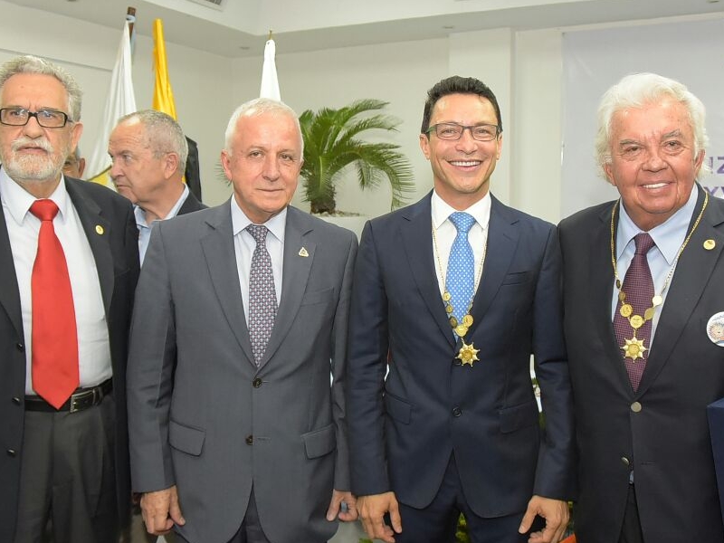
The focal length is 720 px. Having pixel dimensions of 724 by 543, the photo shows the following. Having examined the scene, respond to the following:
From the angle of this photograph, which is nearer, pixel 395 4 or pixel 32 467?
pixel 32 467

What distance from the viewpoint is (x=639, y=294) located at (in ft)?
6.10

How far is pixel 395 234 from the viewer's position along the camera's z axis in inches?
81.6

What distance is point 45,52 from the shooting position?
5.89 m

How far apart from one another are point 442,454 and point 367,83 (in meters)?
5.87

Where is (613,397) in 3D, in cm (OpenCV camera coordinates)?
(64, 32, 184)

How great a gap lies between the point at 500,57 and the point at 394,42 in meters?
1.17

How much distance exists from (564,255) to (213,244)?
3.25ft

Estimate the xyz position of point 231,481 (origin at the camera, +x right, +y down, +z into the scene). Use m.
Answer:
(-0.35, 0.56, 1.94)

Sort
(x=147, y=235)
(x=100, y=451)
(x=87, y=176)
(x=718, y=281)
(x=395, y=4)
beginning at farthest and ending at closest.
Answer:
(x=395, y=4)
(x=87, y=176)
(x=147, y=235)
(x=100, y=451)
(x=718, y=281)

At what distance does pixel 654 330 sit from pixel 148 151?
233cm

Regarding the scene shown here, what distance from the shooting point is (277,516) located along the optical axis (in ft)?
6.37

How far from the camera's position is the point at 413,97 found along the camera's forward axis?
711 centimetres

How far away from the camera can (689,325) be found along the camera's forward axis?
174cm

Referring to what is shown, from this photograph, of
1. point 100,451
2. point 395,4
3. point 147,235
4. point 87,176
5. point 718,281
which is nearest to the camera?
point 718,281

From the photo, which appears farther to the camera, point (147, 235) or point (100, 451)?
point (147, 235)

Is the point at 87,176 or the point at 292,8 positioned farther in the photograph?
the point at 292,8

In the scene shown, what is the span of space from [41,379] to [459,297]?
1173 mm

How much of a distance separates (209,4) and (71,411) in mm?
5047

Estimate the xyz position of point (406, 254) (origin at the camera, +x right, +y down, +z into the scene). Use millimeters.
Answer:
(126, -47, 2035)

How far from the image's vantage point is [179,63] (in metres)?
7.26

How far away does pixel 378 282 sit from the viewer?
2053mm

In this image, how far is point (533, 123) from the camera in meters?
6.72
